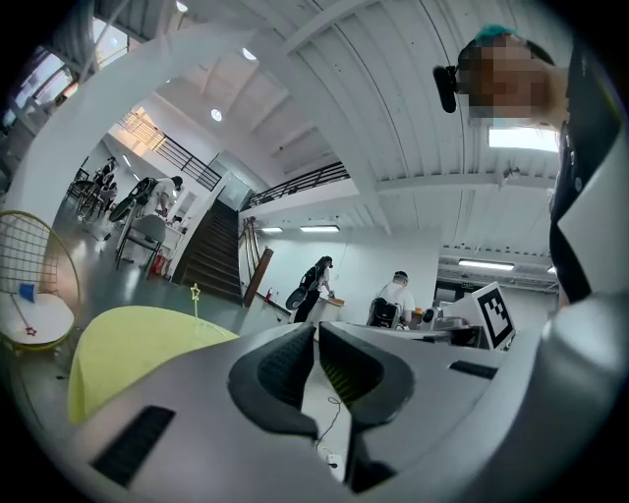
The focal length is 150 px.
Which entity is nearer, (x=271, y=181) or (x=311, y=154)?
(x=311, y=154)

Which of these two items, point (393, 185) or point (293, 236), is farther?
point (293, 236)

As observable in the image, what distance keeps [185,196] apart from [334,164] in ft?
17.802

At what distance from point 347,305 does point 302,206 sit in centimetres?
219.0

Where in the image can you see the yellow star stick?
(195, 292)

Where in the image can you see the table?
[129,345]

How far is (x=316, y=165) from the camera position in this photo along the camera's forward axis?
5770 millimetres

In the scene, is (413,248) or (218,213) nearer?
(413,248)

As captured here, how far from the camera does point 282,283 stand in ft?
13.553

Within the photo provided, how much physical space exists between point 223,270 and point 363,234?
317.5cm

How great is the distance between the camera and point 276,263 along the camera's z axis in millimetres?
4667

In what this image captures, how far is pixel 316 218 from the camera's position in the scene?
371.7 centimetres

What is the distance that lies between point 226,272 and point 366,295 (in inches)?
113.28

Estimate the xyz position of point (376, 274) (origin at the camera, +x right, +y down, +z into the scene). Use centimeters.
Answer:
(119.5, 46.7, 267.6)

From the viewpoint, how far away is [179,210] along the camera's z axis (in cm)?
441.0

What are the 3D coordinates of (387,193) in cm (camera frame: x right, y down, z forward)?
(103.1, -80.1, 187.9)

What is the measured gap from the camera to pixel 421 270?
2.218 m

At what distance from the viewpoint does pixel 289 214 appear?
3.712 meters

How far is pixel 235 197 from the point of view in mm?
7142
